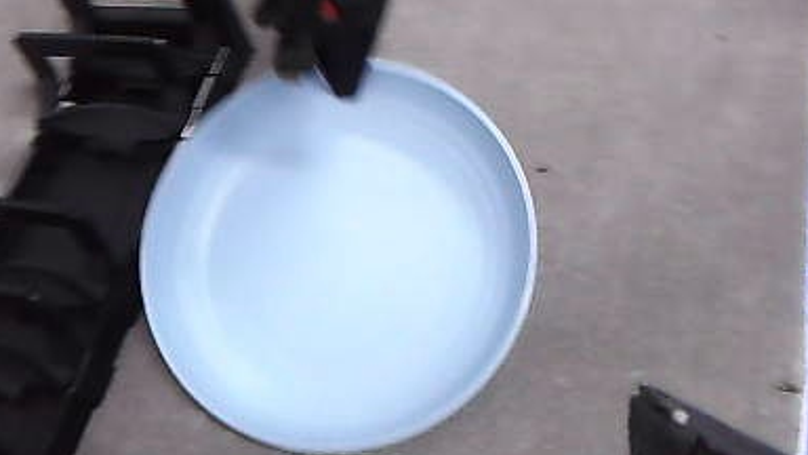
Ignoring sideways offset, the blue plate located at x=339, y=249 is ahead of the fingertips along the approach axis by 368 mm.
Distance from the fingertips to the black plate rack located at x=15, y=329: 423 mm.
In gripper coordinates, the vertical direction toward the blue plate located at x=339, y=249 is down.
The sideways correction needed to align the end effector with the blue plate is 16 mm right.
